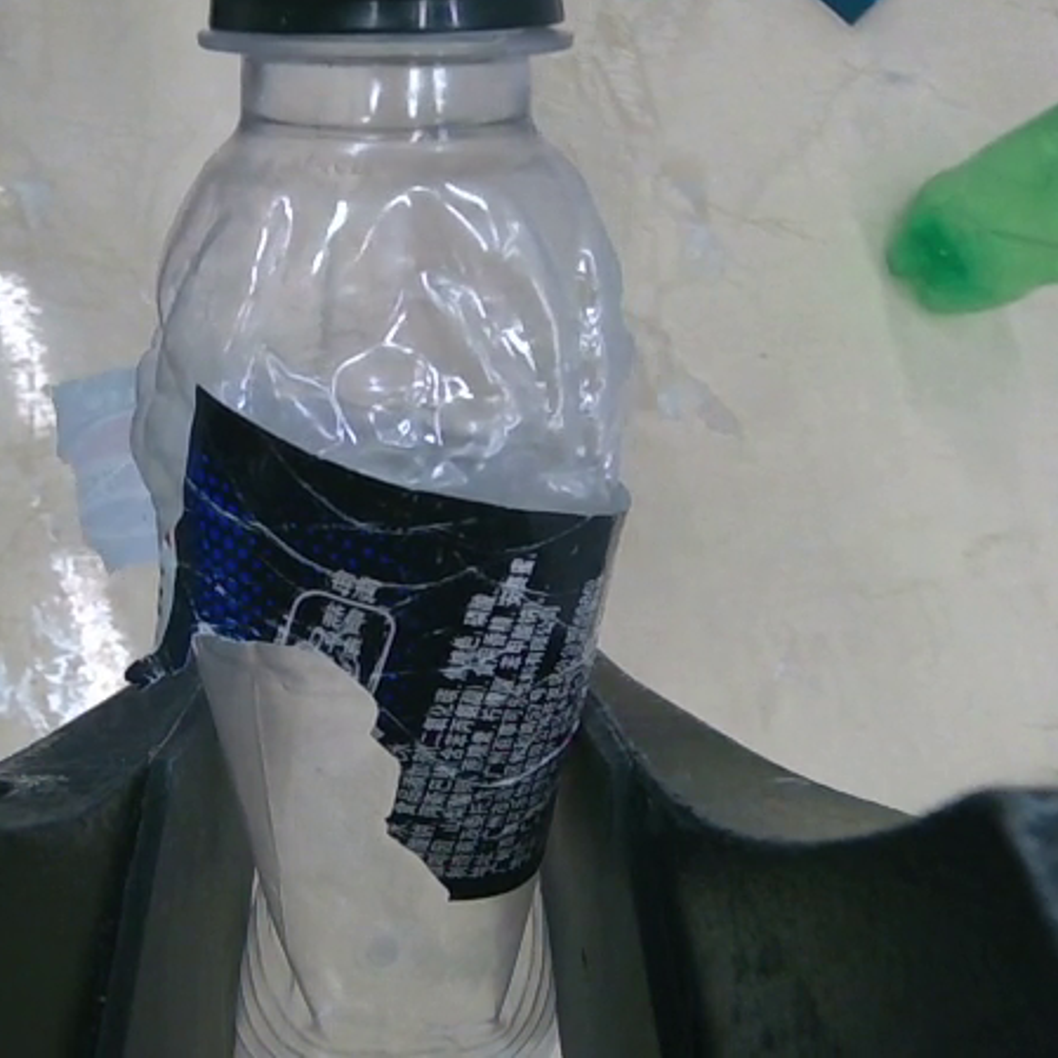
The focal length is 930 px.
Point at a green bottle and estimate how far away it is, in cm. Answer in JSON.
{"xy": [1040, 210], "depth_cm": 34.3}
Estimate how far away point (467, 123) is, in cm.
7.8
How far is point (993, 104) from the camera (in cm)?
43.9
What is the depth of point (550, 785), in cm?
9.5
